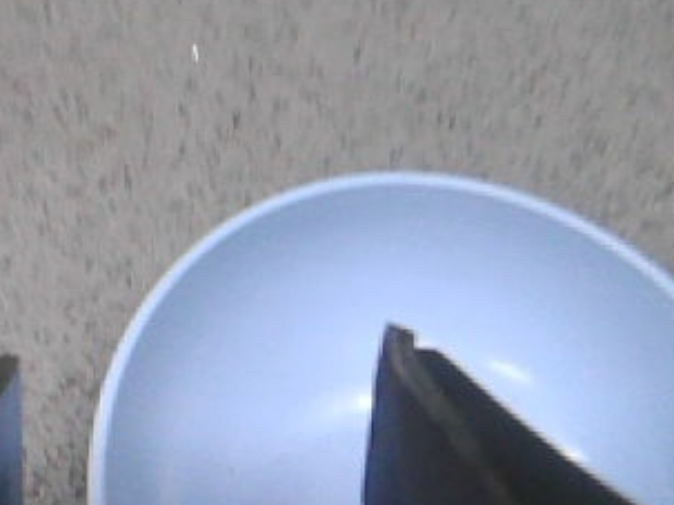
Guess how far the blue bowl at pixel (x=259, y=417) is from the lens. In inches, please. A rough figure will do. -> ~10 inches.
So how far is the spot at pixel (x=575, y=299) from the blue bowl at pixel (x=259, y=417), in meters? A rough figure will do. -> ~0.08 meters.
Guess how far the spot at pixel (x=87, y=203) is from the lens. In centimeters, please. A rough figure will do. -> ~29 centimeters.
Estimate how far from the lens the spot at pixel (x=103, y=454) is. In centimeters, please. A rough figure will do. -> ~20 centimeters.
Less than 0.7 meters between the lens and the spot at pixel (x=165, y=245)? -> Yes.
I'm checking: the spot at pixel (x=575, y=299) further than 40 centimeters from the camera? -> No.
